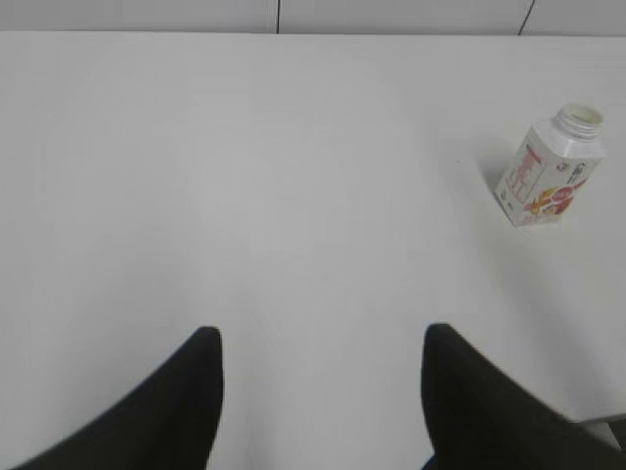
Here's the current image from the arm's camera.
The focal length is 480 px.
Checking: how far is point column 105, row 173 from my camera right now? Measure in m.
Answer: I'd estimate 0.404 metres.
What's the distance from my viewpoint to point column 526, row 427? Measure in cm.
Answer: Looks like 7.4 centimetres.
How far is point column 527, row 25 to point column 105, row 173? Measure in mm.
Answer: That's roughly 589 millimetres.
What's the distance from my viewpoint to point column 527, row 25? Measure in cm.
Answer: About 67.3 centimetres from the camera.
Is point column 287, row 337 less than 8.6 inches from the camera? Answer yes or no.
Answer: no
